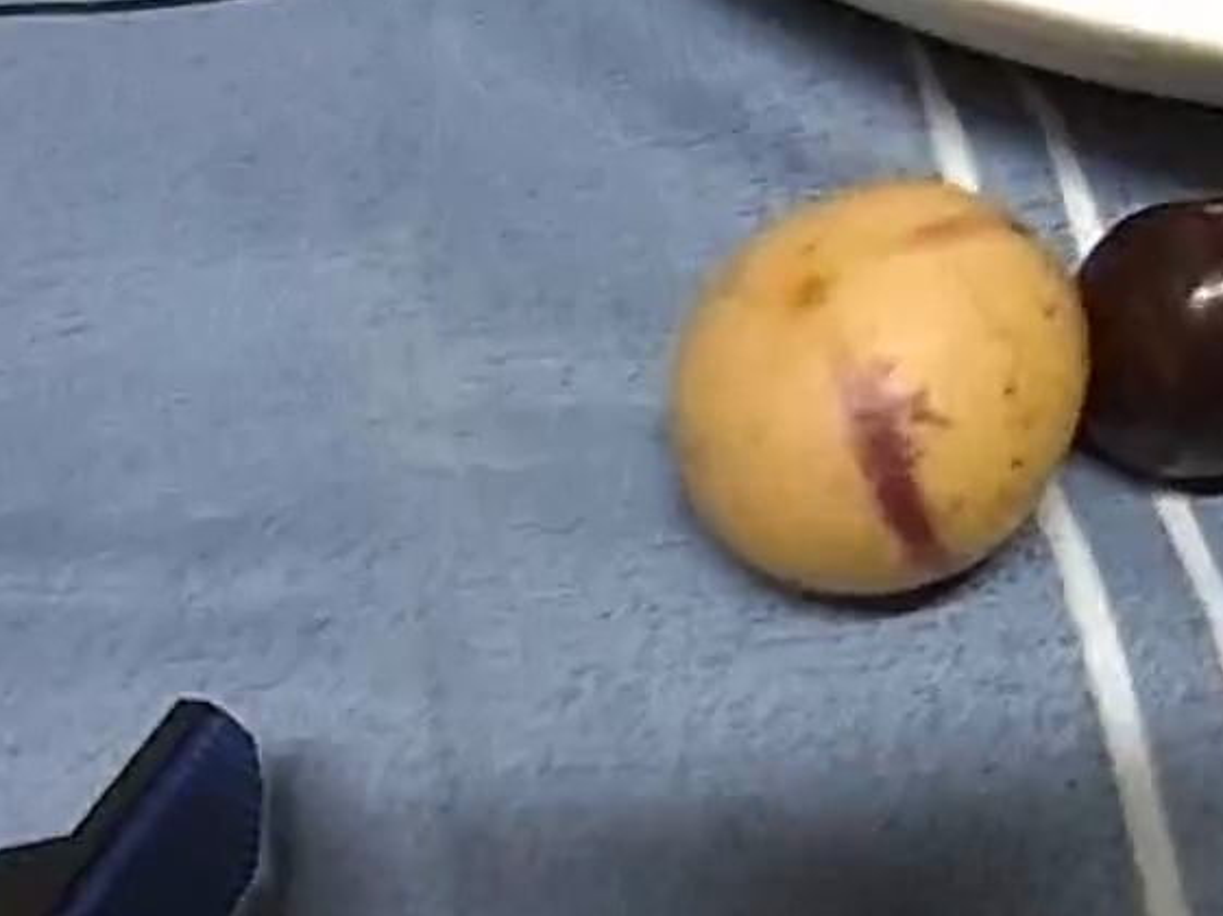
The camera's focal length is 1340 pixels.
Input: Let's figure out how wide the tan round fruit at (888, 358) is.
Output: 3.9 cm
